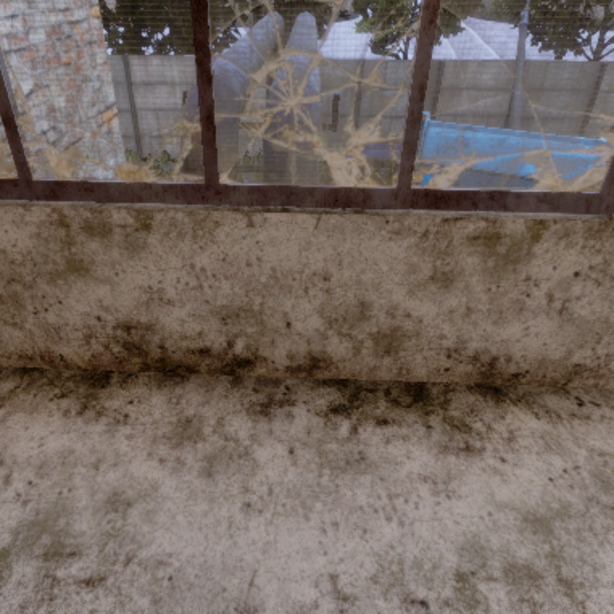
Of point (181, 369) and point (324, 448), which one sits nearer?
point (324, 448)

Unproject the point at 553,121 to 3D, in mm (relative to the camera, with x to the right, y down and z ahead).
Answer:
(9365, -6892, 21364)

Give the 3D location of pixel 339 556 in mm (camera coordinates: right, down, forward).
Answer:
(106, 832, 1625)

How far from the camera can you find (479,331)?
7.57ft

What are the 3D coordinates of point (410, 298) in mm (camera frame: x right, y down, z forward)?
(431, -20, 2227)

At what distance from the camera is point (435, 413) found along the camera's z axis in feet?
7.42

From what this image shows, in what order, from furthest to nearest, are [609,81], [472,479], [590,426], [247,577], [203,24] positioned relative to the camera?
1. [609,81]
2. [590,426]
3. [472,479]
4. [203,24]
5. [247,577]

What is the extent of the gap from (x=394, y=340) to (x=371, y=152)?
17.6 m

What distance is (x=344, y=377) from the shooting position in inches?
96.2

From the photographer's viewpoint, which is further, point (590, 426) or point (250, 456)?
point (590, 426)

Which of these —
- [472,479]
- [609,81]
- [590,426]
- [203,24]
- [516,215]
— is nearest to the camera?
[203,24]

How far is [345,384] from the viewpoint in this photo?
2412 millimetres

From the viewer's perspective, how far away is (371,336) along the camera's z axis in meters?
2.32

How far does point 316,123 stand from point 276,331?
3.64 meters

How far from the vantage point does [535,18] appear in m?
25.2

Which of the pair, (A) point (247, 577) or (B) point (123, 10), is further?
(B) point (123, 10)

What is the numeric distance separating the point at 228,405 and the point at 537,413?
1369 mm

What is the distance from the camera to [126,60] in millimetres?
20178

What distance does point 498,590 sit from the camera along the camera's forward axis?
155 centimetres

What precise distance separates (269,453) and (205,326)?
65 centimetres

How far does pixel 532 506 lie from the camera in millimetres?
1843

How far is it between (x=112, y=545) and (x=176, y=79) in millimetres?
21520

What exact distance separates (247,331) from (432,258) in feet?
2.77
